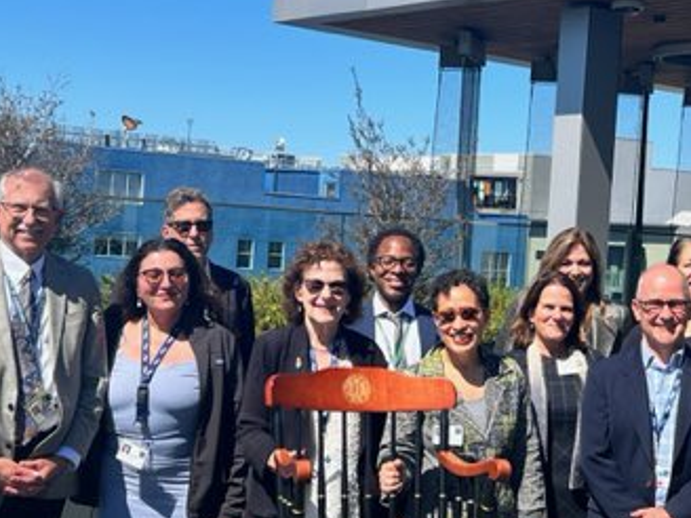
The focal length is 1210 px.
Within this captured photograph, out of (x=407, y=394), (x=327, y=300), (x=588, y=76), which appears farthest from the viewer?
(x=588, y=76)

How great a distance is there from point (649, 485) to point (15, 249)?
2.37 meters

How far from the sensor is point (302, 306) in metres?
4.78

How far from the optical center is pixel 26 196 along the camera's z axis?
14.2 feet

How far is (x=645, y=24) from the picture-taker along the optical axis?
11.9m

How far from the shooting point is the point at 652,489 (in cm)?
405

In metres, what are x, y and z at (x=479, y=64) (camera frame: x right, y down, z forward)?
(1.48, -2.15, 13.30)

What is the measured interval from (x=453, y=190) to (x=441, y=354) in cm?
994

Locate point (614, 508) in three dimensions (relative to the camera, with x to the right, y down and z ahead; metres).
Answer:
(0.91, 0.85, 4.04)

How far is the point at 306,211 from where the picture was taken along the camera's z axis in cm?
1057

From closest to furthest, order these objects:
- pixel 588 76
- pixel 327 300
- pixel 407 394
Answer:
pixel 407 394 < pixel 327 300 < pixel 588 76

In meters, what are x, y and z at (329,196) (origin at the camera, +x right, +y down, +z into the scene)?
(-0.56, -2.29, 44.87)

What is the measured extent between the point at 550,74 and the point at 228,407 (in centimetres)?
1022

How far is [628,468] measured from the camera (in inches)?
161

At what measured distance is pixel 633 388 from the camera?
4120 mm

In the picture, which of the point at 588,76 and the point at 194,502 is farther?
the point at 588,76

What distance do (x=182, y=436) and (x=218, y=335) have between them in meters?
0.40

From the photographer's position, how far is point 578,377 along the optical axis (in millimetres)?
4493

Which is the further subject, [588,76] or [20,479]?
[588,76]

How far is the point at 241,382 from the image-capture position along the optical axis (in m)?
4.72

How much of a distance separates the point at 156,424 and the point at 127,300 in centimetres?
51

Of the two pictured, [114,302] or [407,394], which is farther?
[114,302]

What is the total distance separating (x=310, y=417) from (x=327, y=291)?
50cm
